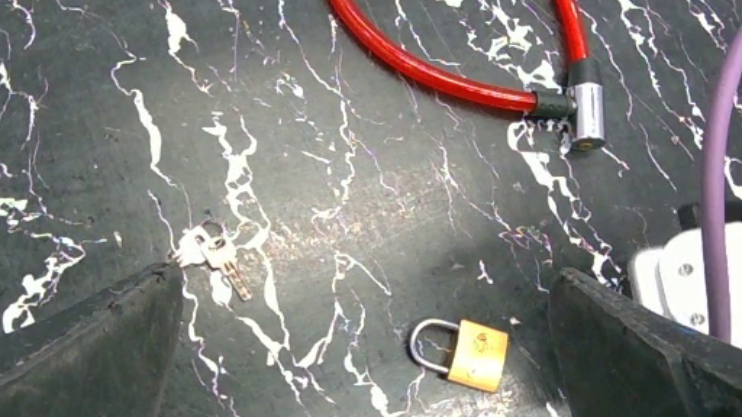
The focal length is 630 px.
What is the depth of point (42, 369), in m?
0.087
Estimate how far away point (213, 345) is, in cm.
34.8
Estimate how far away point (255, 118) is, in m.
0.387
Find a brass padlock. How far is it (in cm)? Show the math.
Pixel: (480, 352)
Edges: (410, 335), (502, 364)
Size in the image = √((502 - 410)² + (364 - 335)²) = 96 px
Physical size ≈ 5.7 cm
Distance = focal length · physical size / size in the image = 630 · 5.7 / 96 = 37.4 cm
